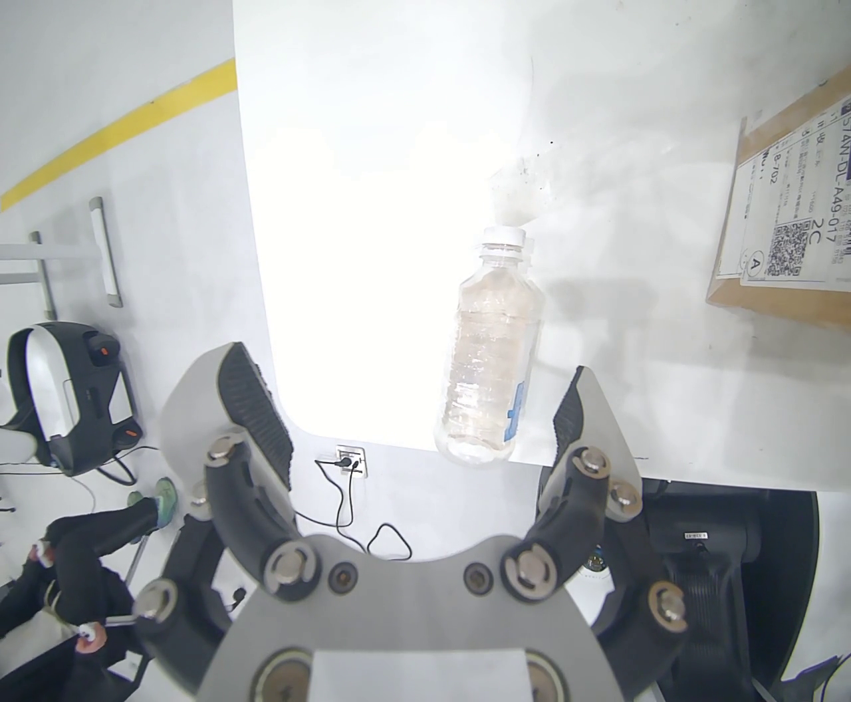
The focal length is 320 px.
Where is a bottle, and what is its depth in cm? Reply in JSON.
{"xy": [500, 306], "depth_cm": 24.2}
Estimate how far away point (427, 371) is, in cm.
30.6
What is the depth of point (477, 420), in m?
0.26
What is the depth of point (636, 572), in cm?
7.1
